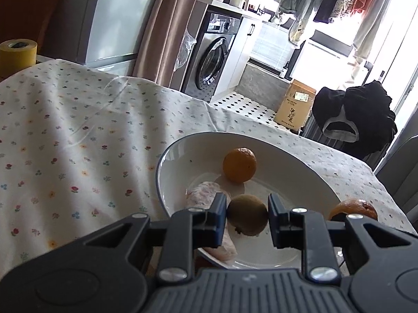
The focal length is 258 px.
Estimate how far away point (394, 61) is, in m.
1.84
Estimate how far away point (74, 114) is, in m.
0.28
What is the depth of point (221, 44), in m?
1.82
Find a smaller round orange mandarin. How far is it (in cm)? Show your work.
Location: (240, 165)
Opposite edges: (223, 174), (255, 156)
Apparent size = √((255 − 223)² + (174 − 156)²) = 37 px
True size ≈ 4.1 cm
Depth = focal length × true size / apparent size = 258 × 4.1 / 37 = 28.6 cm
